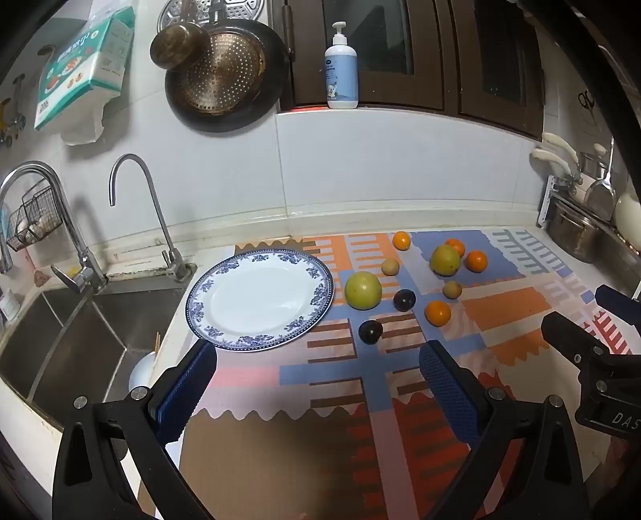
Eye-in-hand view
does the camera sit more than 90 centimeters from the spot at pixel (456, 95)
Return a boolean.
false
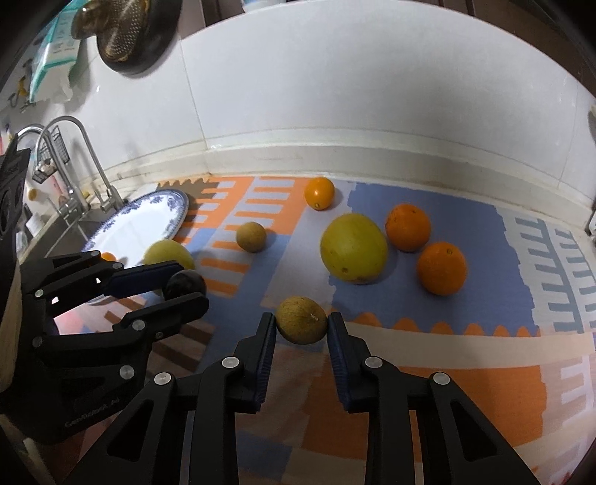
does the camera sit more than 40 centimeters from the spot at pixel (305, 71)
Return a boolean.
false
